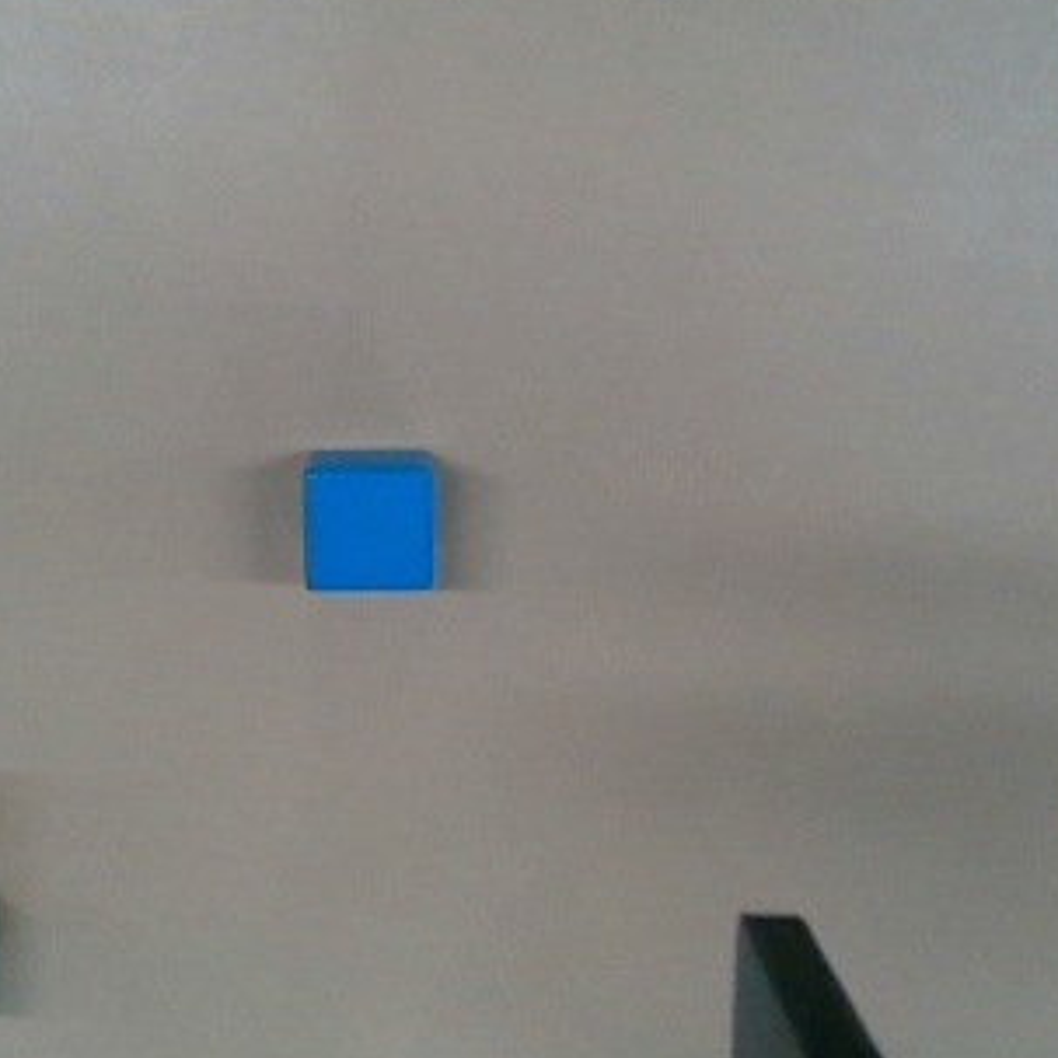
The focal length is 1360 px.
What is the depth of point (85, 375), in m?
0.567
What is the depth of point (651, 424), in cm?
57.6
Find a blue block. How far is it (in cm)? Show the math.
Pixel: (368, 501)
Endpoints: (302, 522), (434, 522)
Span in the image = 434 - 302 = 132 px
True span ≈ 5.2 cm
Distance from the camera = focal length × true span / span in the image = 1360 × 5.2 / 132 = 53.6 cm
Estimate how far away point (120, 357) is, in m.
0.565
